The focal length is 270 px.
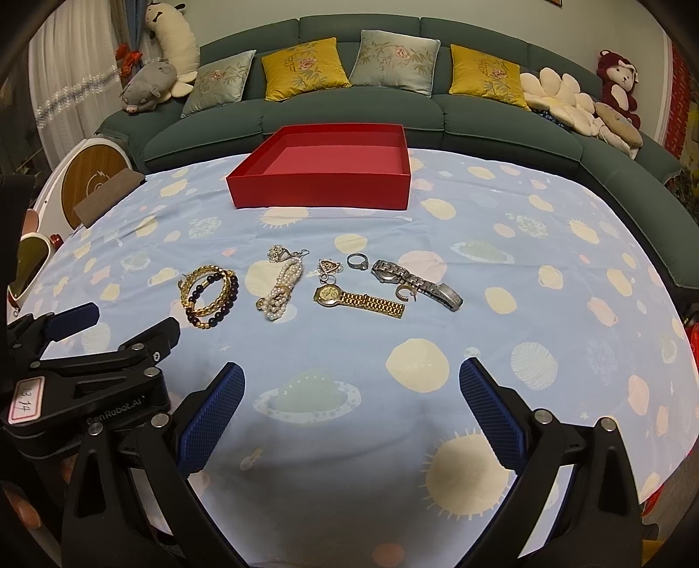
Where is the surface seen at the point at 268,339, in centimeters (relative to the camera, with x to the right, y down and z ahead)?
(-6.7, 4.6, 21.0)

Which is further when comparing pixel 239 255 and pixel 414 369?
pixel 239 255

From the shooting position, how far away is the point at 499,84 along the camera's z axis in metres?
0.895

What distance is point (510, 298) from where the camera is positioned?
0.226m

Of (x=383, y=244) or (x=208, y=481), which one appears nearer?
(x=208, y=481)

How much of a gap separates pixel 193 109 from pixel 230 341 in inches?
61.51

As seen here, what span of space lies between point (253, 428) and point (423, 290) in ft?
0.597

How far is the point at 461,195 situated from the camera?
350mm

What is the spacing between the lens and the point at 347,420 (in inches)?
6.45

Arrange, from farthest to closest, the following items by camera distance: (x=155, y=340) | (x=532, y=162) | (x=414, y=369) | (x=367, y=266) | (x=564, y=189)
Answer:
(x=532, y=162)
(x=564, y=189)
(x=367, y=266)
(x=414, y=369)
(x=155, y=340)

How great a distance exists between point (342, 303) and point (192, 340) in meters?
0.142

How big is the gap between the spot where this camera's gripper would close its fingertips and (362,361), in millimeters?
70

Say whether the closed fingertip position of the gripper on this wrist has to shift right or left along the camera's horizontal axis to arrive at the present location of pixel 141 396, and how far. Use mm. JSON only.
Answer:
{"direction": "left", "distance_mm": 85}

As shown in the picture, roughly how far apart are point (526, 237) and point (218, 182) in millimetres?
497

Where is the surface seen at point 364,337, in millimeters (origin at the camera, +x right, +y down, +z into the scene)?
(12, 43, 209)

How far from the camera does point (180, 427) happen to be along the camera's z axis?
61 millimetres

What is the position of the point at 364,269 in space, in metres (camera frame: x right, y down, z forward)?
(0.014, -0.013, 0.257)

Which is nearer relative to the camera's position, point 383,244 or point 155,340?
point 155,340

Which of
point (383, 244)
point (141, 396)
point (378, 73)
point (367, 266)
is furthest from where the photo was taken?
point (378, 73)

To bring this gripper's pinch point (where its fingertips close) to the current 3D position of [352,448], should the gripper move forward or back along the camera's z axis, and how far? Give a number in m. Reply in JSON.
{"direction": "forward", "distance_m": 0.022}

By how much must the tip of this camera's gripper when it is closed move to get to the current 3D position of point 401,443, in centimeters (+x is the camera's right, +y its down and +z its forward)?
(3.2, 6.8, 2.2)

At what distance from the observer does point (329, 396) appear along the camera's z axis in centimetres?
17.7

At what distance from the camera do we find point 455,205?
0.331m

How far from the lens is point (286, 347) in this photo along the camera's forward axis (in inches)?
8.06

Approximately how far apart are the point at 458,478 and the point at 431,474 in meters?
0.019

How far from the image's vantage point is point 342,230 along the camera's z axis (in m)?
0.298

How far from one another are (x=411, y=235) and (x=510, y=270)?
0.381 feet
